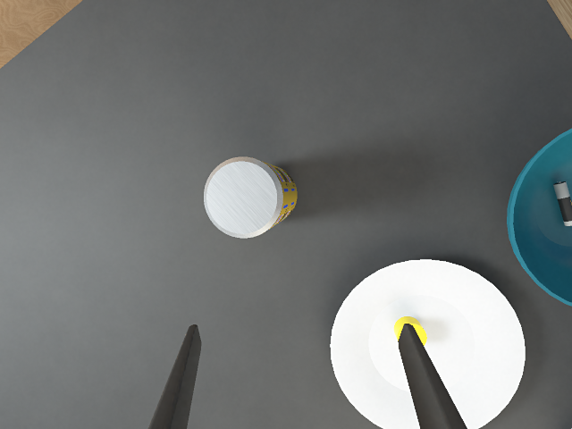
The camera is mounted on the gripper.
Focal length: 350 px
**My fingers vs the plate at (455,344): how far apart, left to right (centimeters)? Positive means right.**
18.1

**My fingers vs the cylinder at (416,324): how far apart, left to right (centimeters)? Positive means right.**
13.3

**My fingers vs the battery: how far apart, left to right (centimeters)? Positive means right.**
27.4

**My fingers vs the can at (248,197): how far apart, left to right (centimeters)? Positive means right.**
-3.3

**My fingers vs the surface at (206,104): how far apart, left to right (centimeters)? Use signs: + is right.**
-9.2

